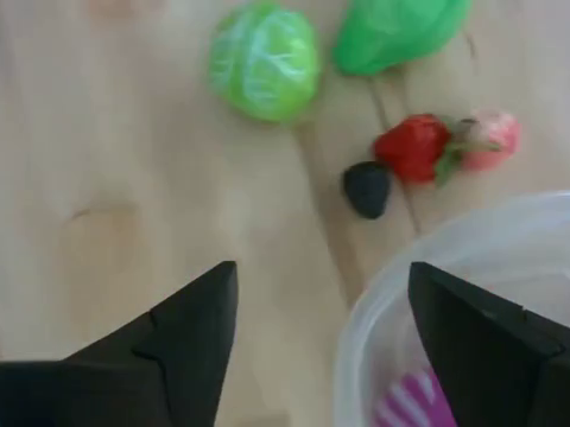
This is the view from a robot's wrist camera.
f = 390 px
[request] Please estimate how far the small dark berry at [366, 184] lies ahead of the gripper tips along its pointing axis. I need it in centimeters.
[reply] 8 centimeters
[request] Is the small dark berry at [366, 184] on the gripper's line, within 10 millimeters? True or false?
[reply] false
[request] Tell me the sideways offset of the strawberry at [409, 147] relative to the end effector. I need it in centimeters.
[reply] 4 centimeters right
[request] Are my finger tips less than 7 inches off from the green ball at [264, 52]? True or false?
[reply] true
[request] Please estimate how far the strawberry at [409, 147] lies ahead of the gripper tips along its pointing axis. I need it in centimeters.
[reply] 8 centimeters
